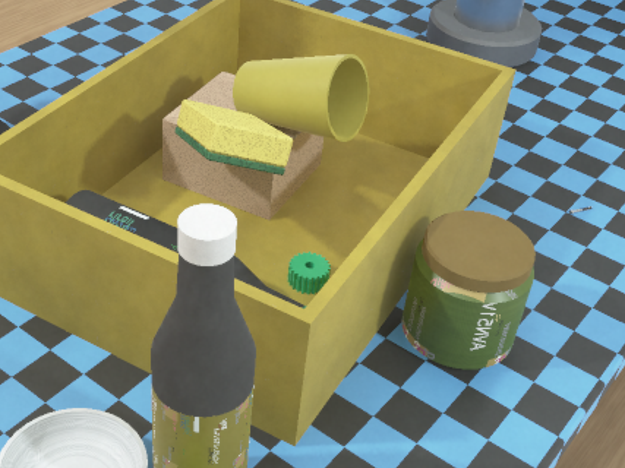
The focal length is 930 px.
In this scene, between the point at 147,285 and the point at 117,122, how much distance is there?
0.247 metres

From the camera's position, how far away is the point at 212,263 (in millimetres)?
469

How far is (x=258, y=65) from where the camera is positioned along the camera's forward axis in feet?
2.673

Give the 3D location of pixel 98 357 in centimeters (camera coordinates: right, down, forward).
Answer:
(-16.2, 9.4, 70.0)

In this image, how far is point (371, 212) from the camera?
87.0 centimetres

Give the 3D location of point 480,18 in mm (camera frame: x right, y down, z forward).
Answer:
(197, -254, 1108)

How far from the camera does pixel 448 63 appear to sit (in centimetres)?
88.4

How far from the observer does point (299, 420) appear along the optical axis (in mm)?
639

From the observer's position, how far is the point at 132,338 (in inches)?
26.77

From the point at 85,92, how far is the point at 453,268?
0.339 metres

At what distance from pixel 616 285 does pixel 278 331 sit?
0.366 m

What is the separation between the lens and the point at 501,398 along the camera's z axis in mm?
709

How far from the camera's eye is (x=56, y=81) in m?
1.010

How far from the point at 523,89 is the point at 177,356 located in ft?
2.305

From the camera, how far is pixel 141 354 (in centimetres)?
68.5

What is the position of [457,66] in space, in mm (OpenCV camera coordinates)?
(135, -157, 881)

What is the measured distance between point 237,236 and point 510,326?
0.254 m
